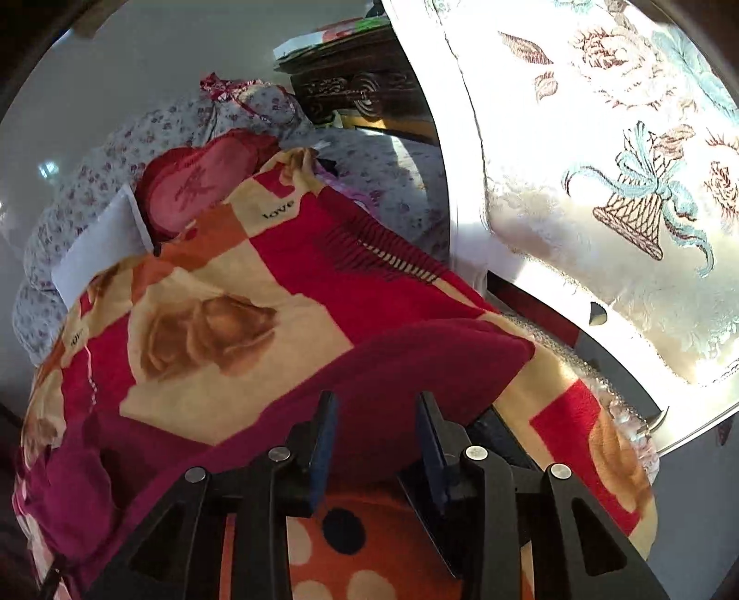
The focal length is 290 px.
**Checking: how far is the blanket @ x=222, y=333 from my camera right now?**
About 11.4 inches.

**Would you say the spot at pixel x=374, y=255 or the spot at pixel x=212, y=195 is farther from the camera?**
The spot at pixel x=212, y=195.

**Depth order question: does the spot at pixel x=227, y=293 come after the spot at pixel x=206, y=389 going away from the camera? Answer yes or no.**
Yes.

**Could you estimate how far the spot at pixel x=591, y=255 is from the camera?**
About 7.1 inches.

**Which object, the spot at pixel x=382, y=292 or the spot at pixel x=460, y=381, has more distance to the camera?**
The spot at pixel x=382, y=292.

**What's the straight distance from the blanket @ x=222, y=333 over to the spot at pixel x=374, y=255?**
About 7.8 inches.

